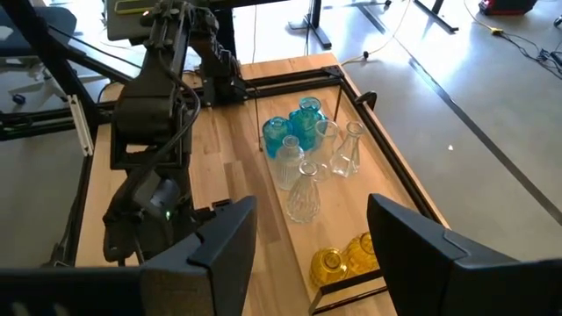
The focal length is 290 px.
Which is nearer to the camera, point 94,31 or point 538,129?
point 538,129

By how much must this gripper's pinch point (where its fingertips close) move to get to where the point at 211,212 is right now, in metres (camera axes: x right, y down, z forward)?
(-0.124, 0.064, 0.320)

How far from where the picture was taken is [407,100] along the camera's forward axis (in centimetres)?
219.4

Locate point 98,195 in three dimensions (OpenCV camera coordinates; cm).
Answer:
(-42.9, 8.5, 64.6)

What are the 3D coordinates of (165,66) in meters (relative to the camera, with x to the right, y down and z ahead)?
(-0.149, -0.113, 0.349)

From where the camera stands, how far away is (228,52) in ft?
2.434

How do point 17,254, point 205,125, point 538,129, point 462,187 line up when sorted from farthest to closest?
point 538,129 → point 462,187 → point 17,254 → point 205,125

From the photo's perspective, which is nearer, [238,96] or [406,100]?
[238,96]

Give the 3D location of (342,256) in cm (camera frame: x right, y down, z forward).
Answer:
(8.8, 15.3, 44.3)

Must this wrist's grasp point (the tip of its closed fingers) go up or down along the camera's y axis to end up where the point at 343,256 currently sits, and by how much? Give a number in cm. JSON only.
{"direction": "down", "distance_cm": 13.7}

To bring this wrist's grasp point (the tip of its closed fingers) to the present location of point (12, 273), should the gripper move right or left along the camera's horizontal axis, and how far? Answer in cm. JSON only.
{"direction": "left", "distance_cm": 4.5}

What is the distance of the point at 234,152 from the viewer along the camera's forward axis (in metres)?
0.736

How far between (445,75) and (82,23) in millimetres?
3362

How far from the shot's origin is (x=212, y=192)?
0.661 m

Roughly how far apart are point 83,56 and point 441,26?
327.5 centimetres

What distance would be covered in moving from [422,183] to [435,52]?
155.7 centimetres

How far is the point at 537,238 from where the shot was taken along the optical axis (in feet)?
4.955

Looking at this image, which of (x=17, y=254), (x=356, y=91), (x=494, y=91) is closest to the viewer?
(x=356, y=91)

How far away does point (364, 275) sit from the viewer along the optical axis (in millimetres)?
382

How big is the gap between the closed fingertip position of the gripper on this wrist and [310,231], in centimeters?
47.2

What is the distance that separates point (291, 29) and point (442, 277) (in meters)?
3.045

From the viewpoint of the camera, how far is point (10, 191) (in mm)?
1584

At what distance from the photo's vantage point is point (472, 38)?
278.6 cm

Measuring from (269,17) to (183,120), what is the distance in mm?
2961

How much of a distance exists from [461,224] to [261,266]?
1.419 meters

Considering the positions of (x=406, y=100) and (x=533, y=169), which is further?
(x=406, y=100)

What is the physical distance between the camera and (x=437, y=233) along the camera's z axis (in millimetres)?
72
